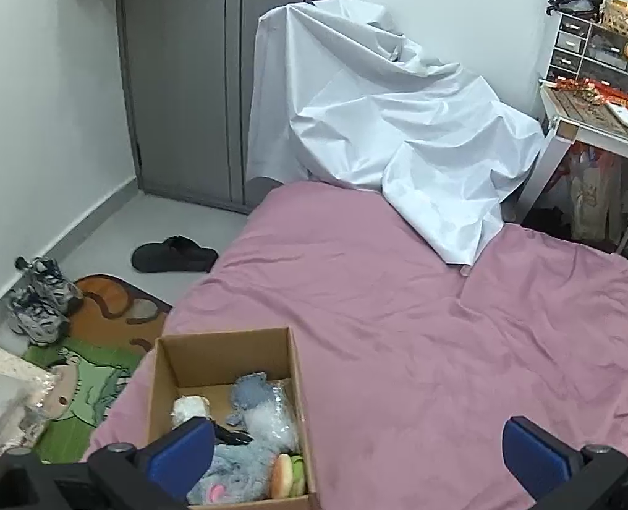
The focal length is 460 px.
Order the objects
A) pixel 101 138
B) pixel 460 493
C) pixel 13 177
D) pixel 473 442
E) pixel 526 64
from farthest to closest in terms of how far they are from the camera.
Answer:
1. pixel 101 138
2. pixel 13 177
3. pixel 526 64
4. pixel 473 442
5. pixel 460 493

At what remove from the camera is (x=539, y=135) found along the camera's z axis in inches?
33.91

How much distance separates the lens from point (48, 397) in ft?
3.35

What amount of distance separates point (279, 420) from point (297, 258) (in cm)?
33.2

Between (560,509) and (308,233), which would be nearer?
(560,509)

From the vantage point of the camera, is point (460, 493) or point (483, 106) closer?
point (460, 493)

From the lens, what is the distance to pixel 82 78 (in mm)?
1370

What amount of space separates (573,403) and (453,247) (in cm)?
33.7

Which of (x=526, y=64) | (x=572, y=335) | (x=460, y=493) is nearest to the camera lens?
(x=460, y=493)

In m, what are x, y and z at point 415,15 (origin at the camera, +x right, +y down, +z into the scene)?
(0.257, -0.662, 1.116)

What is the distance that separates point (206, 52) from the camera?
140.8 cm

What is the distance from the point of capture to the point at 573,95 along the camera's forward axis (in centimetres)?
87.0

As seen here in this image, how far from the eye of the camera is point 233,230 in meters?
1.64

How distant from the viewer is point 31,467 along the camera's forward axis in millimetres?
74

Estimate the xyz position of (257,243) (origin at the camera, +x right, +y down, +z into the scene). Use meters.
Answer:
(-0.095, -0.019, 0.772)

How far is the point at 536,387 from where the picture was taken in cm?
52.4

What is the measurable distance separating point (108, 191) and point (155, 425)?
1.46m

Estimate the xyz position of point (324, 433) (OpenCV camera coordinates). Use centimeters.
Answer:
(1.0, 20.2, 49.7)

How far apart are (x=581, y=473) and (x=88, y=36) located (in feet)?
5.59

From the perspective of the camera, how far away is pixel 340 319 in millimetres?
632

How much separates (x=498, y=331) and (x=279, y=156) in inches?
25.98

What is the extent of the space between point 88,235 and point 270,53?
1.06 meters

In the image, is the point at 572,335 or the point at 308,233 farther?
the point at 308,233
